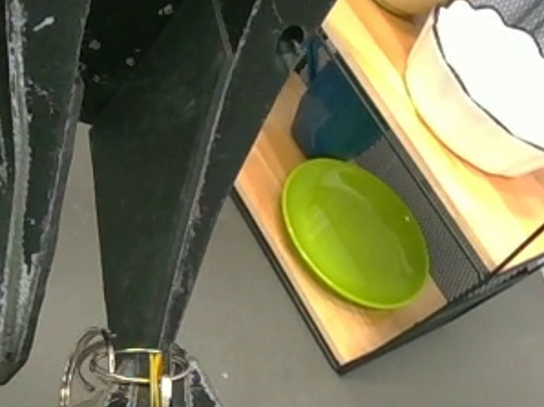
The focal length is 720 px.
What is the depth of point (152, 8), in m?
0.16
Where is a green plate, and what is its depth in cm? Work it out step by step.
Pixel: (353, 230)
Opposite edges: (293, 172), (416, 294)
Size in the image = sqrt((416 - 293)^2 + (294 - 172)^2) = 173 px
Actual size: about 14.8 cm
Distance = focal length * actual size / size in the image = 720 * 14.8 / 173 = 61.6 cm
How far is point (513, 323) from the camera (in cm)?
70.7
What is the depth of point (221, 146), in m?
0.15
